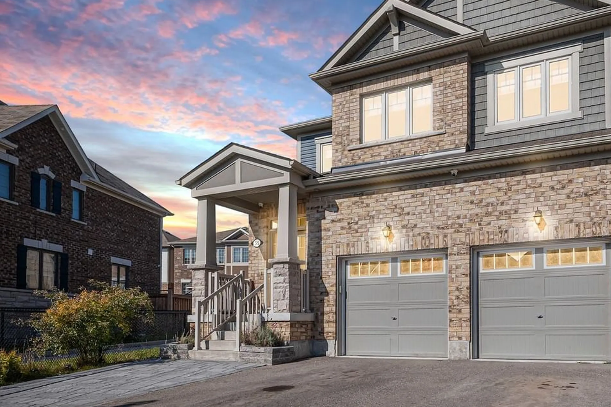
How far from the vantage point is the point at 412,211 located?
13726 mm

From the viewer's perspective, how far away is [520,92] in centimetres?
1358

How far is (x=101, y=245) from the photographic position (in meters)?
27.1

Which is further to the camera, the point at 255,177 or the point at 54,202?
the point at 54,202

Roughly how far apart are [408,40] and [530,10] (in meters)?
3.25

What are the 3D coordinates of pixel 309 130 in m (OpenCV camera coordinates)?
(0.19, -2.56, 20.33)

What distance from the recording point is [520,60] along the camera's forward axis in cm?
1363

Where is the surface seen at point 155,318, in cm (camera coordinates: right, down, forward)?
(-568, 441, 2329)

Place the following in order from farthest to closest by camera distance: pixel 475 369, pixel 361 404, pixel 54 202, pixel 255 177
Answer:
pixel 54 202 > pixel 255 177 > pixel 475 369 > pixel 361 404

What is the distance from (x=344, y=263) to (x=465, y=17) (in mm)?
7443

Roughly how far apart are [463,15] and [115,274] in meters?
19.8

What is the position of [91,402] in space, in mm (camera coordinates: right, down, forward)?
(-3350, 3170, 9768)

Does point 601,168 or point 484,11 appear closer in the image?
point 601,168

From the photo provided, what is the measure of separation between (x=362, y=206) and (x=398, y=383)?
18.6ft

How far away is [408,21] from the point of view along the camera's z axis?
50.9ft

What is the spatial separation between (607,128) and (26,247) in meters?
20.1

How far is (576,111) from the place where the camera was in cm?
1262

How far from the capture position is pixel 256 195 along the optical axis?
16.3 meters

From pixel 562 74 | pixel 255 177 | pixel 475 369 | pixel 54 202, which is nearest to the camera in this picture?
pixel 475 369

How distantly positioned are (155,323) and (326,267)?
10.9 meters

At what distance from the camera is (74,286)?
2499 cm

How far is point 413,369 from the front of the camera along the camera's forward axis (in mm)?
11378

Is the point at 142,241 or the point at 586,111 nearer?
the point at 586,111
